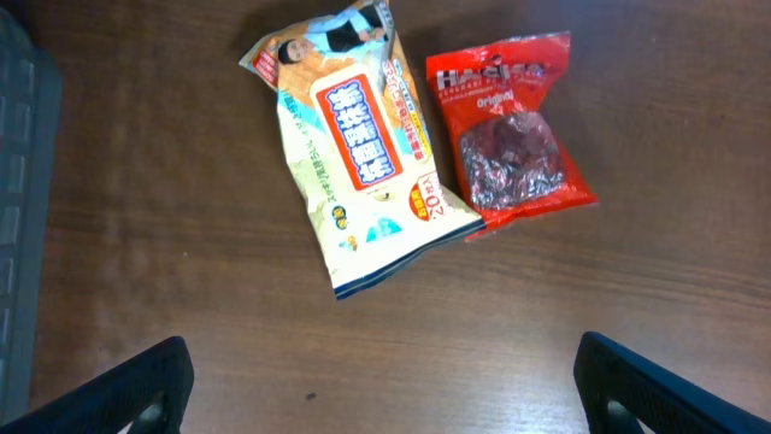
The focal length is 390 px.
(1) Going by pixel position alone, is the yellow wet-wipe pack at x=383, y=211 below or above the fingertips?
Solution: Above.
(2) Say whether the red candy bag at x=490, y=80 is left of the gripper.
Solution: No.
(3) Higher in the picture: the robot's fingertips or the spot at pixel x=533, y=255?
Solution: The spot at pixel x=533, y=255.
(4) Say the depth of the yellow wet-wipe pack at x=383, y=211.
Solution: 32.0 cm.
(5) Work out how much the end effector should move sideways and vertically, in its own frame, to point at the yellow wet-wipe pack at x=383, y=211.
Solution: 0.2 cm left and 6.4 cm down.
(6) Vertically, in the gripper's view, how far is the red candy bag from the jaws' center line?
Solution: 3.2 cm up.
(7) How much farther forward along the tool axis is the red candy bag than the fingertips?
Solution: 27.0 cm.
